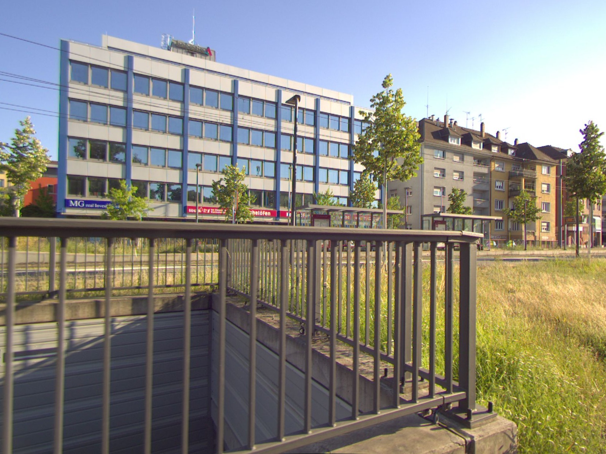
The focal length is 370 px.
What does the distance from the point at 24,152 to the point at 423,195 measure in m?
47.7

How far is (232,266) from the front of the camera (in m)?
6.01

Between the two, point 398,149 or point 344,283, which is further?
point 398,149

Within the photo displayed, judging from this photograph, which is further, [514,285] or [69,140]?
[69,140]

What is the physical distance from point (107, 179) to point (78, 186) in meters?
5.97

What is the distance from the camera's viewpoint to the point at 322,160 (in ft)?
152

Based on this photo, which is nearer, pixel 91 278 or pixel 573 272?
pixel 91 278

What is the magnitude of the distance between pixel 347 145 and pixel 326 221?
13.8m

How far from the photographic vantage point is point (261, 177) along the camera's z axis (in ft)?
140

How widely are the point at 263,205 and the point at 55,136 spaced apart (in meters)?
19.9

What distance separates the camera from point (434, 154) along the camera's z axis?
55.6 m

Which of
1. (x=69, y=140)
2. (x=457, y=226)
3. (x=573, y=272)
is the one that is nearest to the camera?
(x=573, y=272)

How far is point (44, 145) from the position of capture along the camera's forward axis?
1915 centimetres

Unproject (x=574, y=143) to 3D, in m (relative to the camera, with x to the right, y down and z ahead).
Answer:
(11.06, -3.28, 14.59)

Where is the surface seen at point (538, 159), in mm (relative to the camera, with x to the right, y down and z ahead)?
(41584, -11511, 63738)

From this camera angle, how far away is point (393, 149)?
9.86 metres

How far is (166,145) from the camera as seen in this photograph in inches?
1510

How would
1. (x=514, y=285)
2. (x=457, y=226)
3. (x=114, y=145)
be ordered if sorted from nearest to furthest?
(x=514, y=285), (x=457, y=226), (x=114, y=145)

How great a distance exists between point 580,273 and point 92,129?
3831 centimetres

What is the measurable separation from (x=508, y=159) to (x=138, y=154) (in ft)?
193

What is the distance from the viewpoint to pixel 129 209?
32460 mm

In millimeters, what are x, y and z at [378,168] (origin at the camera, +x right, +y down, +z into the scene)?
(2162, -1590, 10466)

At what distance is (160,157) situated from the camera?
43397mm
